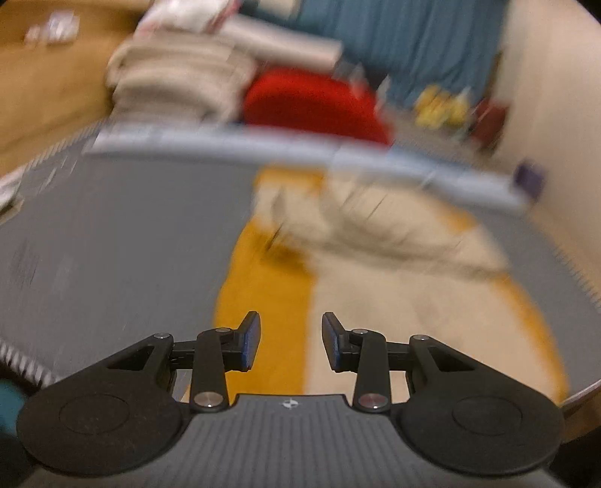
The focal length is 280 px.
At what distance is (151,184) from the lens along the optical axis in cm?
61.2

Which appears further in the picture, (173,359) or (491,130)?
(491,130)

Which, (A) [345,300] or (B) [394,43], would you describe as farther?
(B) [394,43]

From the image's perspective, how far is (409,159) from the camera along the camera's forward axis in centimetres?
111.7

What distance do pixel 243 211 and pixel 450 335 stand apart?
0.461 meters

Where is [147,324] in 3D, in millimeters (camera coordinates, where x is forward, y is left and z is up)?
(326, 194, -100)

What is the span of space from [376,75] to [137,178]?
3.390 ft

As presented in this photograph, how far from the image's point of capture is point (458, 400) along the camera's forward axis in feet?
0.174

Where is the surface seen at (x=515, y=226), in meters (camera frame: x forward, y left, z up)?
(0.882, -0.916, 0.098)

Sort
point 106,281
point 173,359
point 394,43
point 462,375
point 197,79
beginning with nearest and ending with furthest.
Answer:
point 462,375
point 173,359
point 106,281
point 197,79
point 394,43

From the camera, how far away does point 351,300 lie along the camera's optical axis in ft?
1.331

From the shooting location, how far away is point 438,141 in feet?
4.809

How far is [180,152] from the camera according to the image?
0.790 m

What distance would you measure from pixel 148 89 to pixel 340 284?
1020 mm

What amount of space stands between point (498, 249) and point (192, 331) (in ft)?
2.758

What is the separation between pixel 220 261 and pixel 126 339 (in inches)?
8.00

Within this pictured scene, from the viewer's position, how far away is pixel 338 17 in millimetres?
1548

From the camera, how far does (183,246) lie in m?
0.461

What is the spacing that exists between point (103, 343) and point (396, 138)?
5.493 feet

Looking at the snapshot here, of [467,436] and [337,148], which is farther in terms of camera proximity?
[337,148]

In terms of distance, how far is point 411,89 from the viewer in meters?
1.857

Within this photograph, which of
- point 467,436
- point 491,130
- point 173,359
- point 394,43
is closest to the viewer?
point 467,436

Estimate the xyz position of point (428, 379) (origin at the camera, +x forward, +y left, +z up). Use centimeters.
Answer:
(6.5, -3.7, -3.6)
